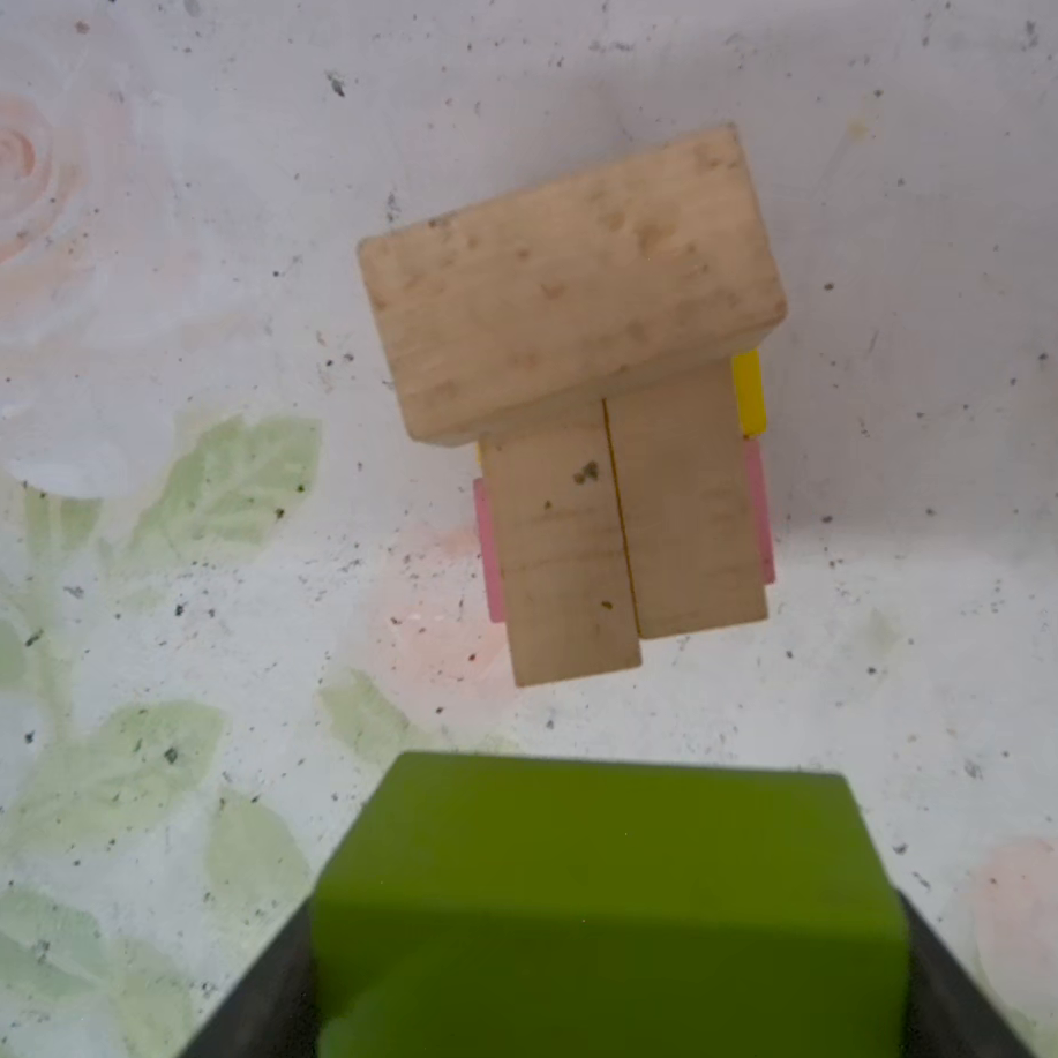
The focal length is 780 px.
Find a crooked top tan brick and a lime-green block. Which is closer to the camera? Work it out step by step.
Crooked top tan brick: at (571, 272), depth ≈ 11.5 cm
Lime-green block: at (598, 872), depth ≈ 8.5 cm
Compare the depths: 8.5 < 11.5
Closer: lime-green block
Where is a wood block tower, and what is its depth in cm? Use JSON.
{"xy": [598, 500], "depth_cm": 14.4}
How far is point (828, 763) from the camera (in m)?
0.190
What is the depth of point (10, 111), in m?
0.189
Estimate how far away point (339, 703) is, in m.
0.190
